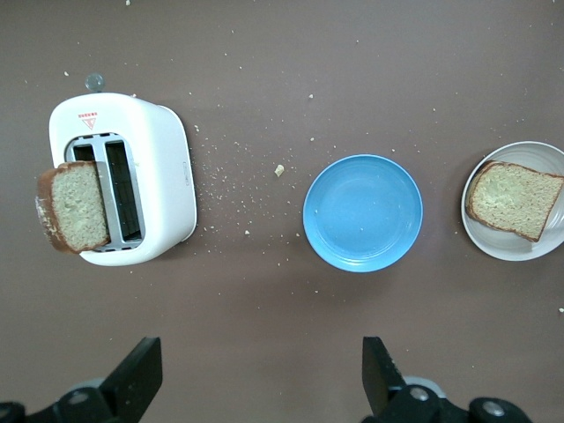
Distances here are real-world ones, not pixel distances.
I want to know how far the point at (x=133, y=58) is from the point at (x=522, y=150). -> 25.6 inches.
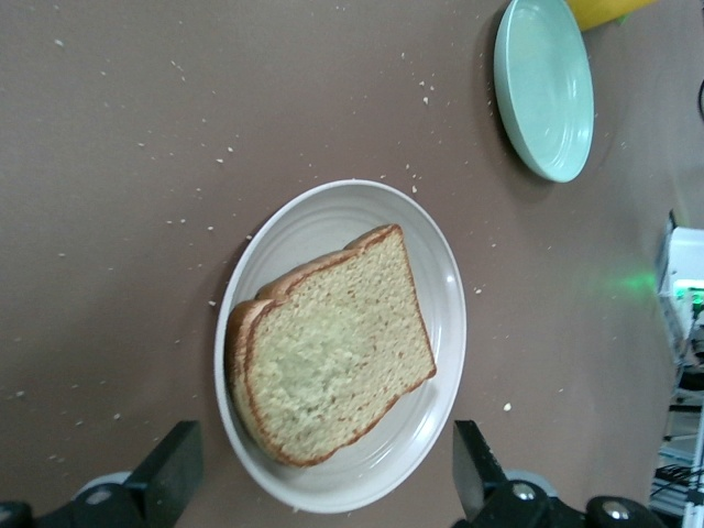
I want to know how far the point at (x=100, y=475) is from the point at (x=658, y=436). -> 35.0 inches.
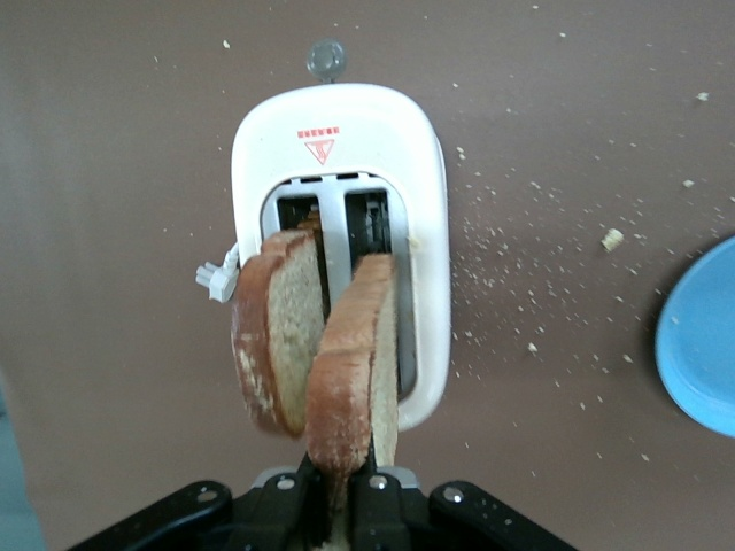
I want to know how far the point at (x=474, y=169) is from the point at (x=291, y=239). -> 8.7 inches.
